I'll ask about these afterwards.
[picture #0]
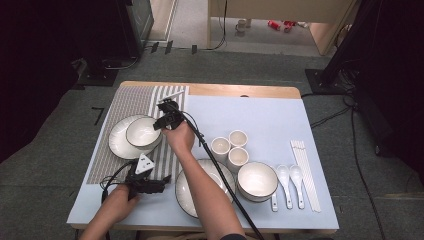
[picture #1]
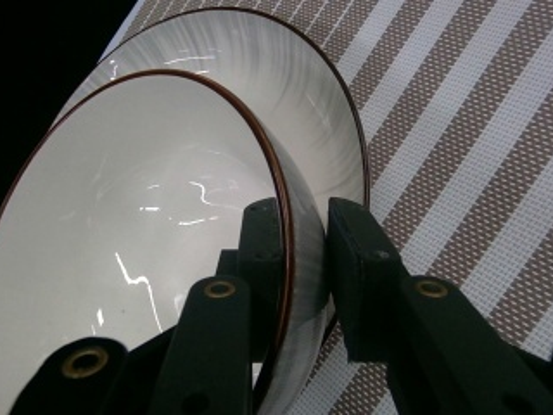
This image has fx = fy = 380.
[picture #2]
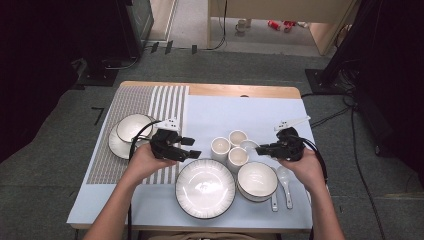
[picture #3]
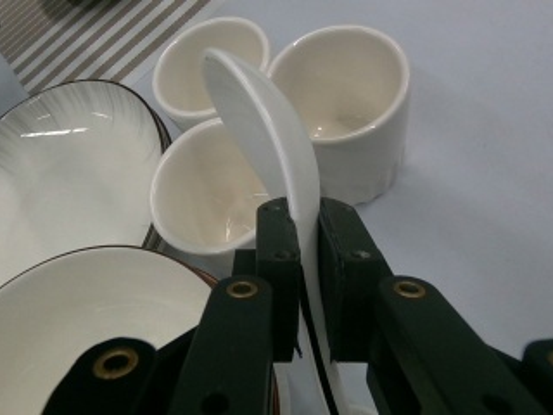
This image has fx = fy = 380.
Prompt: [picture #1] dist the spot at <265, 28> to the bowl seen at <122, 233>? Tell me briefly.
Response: 11.9 centimeters or so.

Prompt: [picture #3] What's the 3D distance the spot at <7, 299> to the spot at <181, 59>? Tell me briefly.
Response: 14.0 centimeters

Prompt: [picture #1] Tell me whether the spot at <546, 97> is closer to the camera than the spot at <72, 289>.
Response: Yes.

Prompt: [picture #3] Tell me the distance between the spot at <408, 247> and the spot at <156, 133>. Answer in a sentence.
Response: I'd say 15.7 centimeters.

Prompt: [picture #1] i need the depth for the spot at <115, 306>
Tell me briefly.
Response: 18.3 centimeters from the camera.

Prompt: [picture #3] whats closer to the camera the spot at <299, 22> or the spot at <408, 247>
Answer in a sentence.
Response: It's the spot at <408, 247>.

